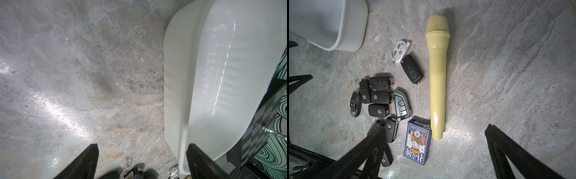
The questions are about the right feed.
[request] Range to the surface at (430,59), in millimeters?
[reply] approx. 209 mm
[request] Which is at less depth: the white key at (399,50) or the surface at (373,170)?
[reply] the surface at (373,170)
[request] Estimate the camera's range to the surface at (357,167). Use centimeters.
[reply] approx. 6.0 cm
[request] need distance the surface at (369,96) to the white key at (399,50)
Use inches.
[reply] approx. 5.7 in
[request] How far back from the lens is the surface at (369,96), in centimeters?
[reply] approx. 27.8 cm
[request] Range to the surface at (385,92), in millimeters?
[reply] approx. 266 mm
